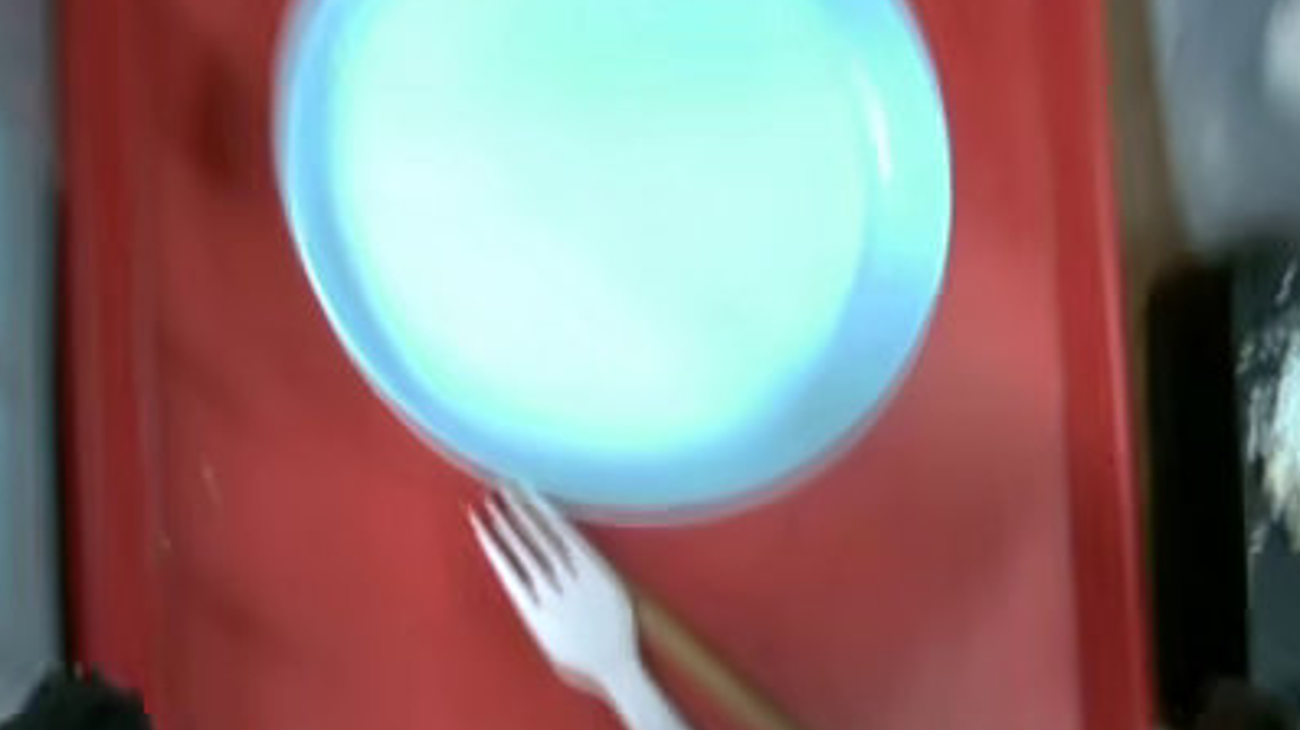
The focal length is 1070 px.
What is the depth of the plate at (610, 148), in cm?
30.0
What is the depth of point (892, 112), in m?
0.318
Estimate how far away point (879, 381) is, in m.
0.302
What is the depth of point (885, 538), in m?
0.319
